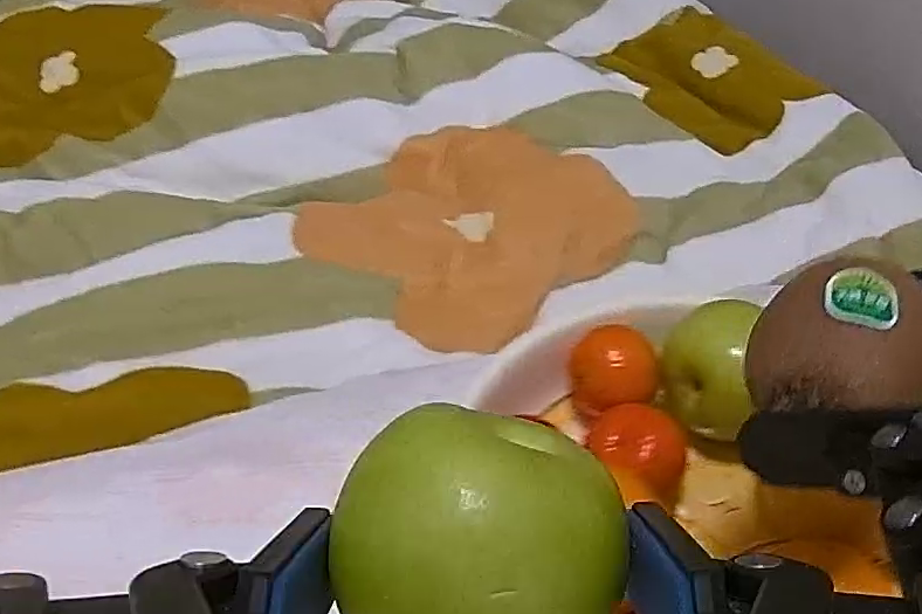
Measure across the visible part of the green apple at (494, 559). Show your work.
Physical size ≈ 4.7 cm
Edge pixels: (332, 519), (623, 592)
Size in the image = √((623 − 332)² + (592 − 519)²) = 300 px
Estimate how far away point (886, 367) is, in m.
0.181
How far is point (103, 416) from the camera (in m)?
0.554
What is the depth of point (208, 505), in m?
0.308
